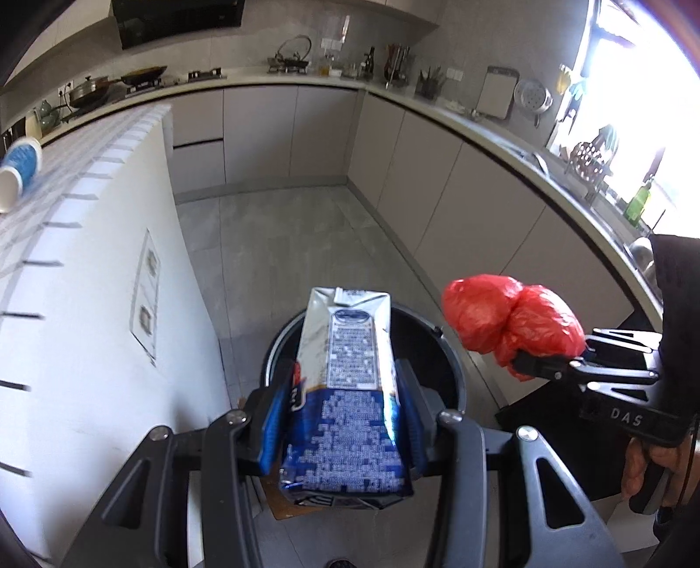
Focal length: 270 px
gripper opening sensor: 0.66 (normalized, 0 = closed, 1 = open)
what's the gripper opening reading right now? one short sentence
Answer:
The gripper opening reads 0.66 normalized.
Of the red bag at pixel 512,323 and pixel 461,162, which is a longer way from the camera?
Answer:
Pixel 461,162.
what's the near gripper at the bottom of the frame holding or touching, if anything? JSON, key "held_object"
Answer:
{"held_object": "blue and white carton"}
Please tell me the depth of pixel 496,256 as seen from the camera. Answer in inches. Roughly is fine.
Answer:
32 inches.
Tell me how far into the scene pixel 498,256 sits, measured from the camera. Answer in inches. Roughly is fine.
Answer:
32 inches.
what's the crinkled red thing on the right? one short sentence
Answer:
It's a red plastic bag.
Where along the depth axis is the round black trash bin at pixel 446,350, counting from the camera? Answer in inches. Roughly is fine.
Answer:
13 inches.
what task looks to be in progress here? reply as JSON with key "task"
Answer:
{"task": "dropping trash into a bin"}
